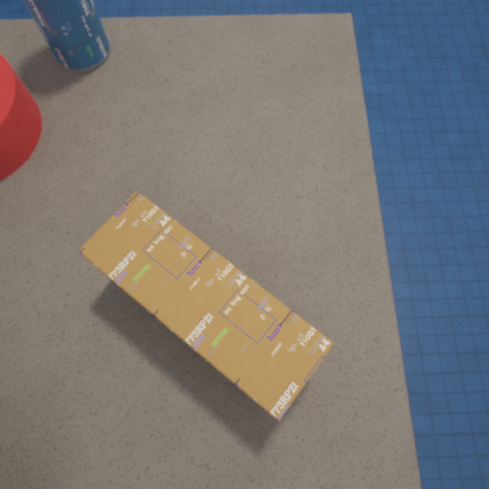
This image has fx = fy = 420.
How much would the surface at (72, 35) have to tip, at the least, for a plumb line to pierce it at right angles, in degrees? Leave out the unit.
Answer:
90
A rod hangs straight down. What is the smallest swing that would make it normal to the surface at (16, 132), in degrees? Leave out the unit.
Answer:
90
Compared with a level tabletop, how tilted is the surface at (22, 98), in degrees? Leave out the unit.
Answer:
90
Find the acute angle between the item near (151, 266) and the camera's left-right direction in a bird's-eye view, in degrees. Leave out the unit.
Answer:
39
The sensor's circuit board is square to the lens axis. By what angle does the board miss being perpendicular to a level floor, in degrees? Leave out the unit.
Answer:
71
